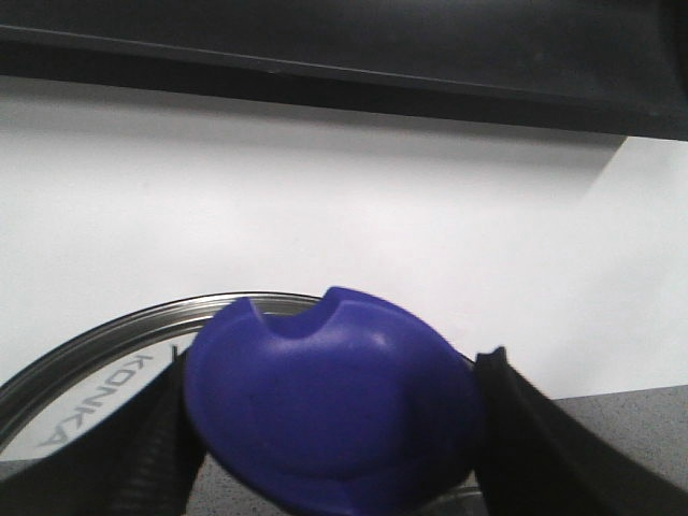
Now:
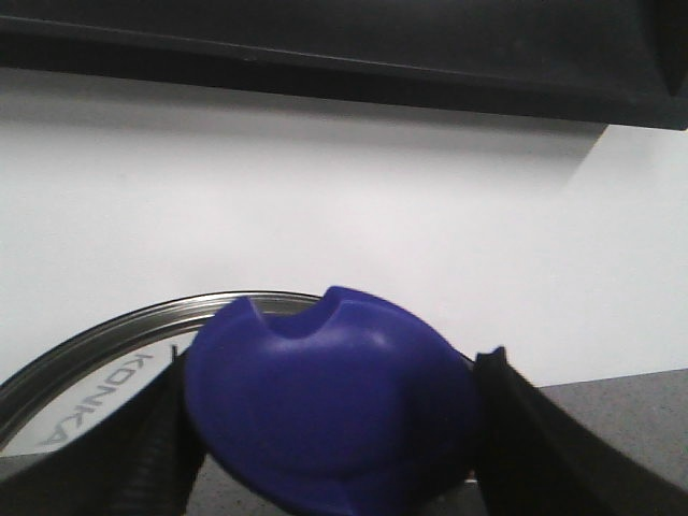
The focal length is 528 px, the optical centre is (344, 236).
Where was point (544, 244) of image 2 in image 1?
[562, 255]
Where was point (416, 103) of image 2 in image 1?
[436, 115]
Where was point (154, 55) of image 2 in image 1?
[182, 67]
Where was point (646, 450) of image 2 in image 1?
[664, 465]
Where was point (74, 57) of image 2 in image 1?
[106, 69]
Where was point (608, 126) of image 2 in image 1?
[627, 138]
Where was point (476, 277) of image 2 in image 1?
[493, 288]
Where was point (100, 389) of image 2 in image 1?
on the gripper
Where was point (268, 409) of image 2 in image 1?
moved
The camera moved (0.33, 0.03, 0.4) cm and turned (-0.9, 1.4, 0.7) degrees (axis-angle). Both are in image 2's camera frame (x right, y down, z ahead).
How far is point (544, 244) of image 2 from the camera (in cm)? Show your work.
Same point in image 1: (562, 255)
Lens distortion: small
With the camera's turn undone = (562, 255) rotated by (0.9, -1.4, -0.7) degrees = (547, 244)
Shift in x = 547 - 544 = 3 px, too small to triangulate
Depth: about 46.8 cm
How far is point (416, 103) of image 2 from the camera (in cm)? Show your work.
Same point in image 1: (436, 115)
Lens distortion: small
With the camera's turn undone = (436, 115) rotated by (0.9, -1.4, -0.7) degrees = (422, 106)
Shift in x = 422 - 416 = 6 px, too small to triangulate
Depth: about 30.0 cm
